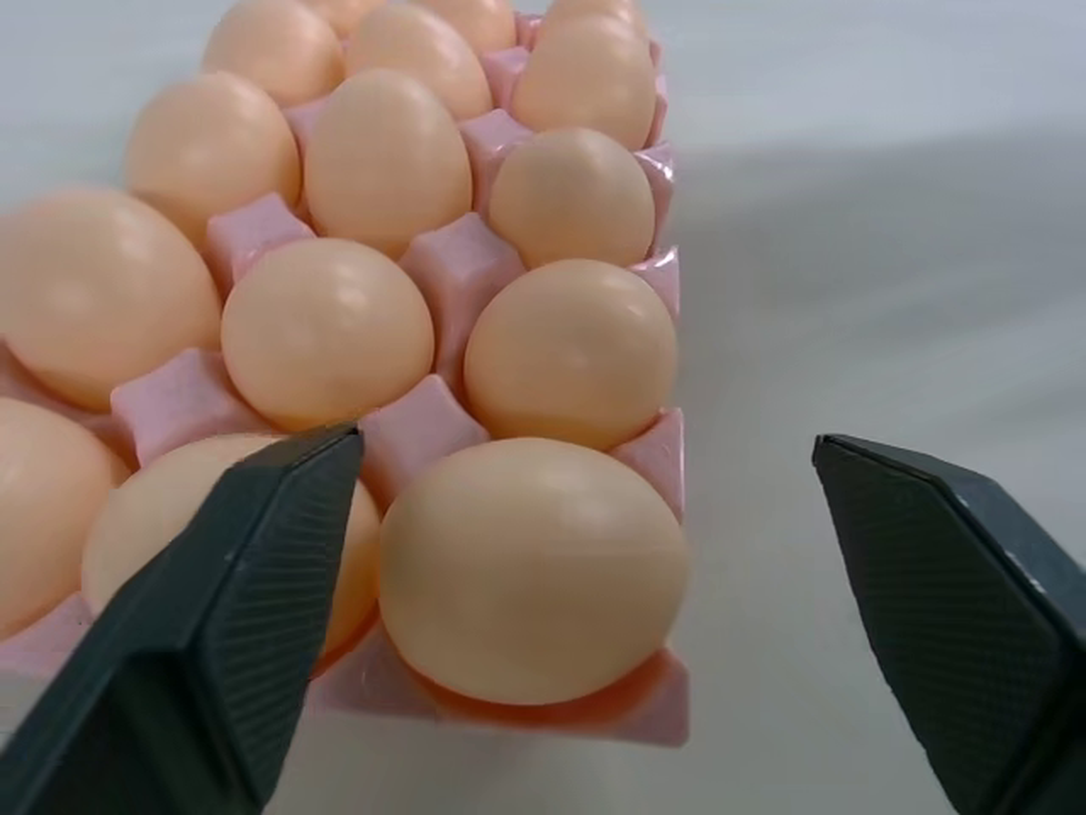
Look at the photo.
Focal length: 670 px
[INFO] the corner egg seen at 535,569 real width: 0.044 m
